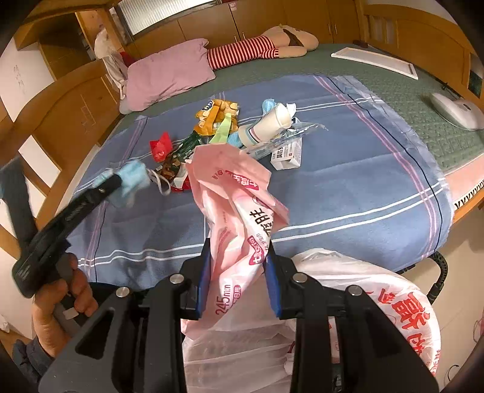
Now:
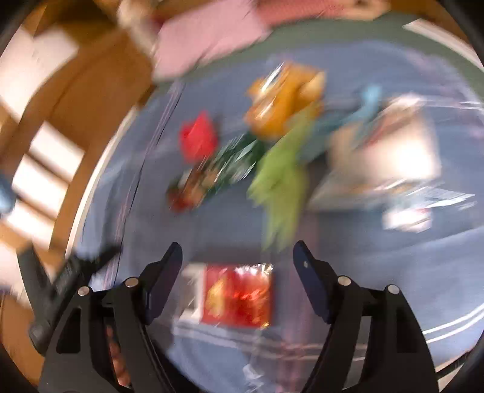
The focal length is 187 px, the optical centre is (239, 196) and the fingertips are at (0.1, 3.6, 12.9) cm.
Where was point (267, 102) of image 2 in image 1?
[205, 117]
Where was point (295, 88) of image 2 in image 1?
[220, 109]
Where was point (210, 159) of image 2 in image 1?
[174, 150]
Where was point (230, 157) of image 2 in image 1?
[186, 148]
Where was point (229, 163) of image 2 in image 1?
[186, 151]
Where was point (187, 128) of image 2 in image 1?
[154, 142]
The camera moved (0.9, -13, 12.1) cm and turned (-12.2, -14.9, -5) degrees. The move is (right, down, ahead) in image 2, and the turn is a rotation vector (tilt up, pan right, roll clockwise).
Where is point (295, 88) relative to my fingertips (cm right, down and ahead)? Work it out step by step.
Same point in image 1: (220, 109)
Lens distortion: too large to triangulate
Depth by eye ≈ 20.4 cm
Right of the camera ≈ 7.3 cm
Down from the camera ≈ -14.0 cm
From the fingertips = (right, down, depth) - fingertips = (7.3, -14.0, 20.4) - (0.1, 3.6, 12.9) = (7.2, -17.6, 7.5) cm
Would closing now pinch that exact spot? no
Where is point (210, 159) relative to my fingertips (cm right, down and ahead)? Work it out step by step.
Same point in image 1: (174, 150)
Lens distortion: too large to triangulate
Depth by eye ≈ 22.6 cm
Right of the camera ≈ -3.7 cm
Down from the camera ≈ -4.6 cm
From the fingertips = (right, down, depth) - fingertips = (-3.7, -4.6, 22.6) - (0.1, 3.6, 12.9) = (-3.8, -8.2, 9.7) cm
Would closing now pinch that exact spot? no
